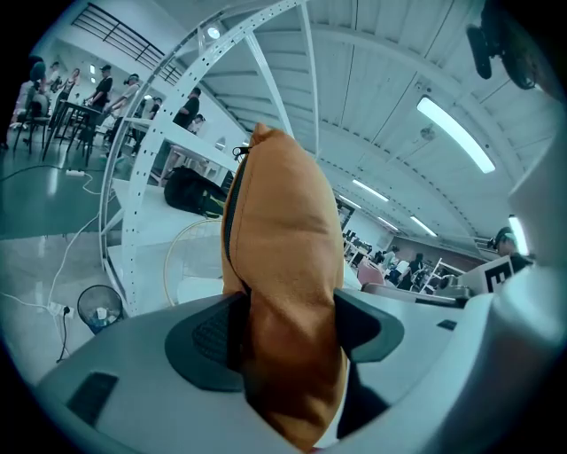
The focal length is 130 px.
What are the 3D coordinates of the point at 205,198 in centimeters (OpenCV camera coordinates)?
(-46.3, -16.5, 70.0)

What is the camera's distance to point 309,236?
84 mm

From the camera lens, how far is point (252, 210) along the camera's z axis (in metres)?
0.084

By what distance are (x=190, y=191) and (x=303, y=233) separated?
0.762m

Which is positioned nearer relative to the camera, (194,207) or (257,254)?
(257,254)

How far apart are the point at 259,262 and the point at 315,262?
34 millimetres

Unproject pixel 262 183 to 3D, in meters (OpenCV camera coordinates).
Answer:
(-0.015, -0.029, 0.085)

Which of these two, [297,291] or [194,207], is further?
[194,207]

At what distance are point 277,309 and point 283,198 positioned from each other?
68 mm

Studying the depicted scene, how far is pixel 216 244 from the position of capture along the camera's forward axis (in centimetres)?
68.4

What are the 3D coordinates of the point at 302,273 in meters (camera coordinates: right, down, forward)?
(0.010, 0.028, 0.075)

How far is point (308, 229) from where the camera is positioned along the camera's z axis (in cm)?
8.6

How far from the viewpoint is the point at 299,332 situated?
0.218 feet

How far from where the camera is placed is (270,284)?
0.075m

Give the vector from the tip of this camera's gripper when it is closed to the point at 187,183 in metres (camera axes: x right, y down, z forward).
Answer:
(-0.520, -0.282, 0.483)

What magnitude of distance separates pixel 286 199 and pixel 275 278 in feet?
0.163

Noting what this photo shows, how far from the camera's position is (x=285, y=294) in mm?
74

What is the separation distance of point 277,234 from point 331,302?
0.055 metres

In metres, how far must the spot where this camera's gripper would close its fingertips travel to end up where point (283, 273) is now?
0.043

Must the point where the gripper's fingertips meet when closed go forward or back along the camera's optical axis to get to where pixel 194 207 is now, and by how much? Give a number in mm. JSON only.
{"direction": "forward", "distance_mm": 562}

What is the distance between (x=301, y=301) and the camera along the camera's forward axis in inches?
2.92

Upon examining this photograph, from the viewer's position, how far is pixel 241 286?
0.262 ft
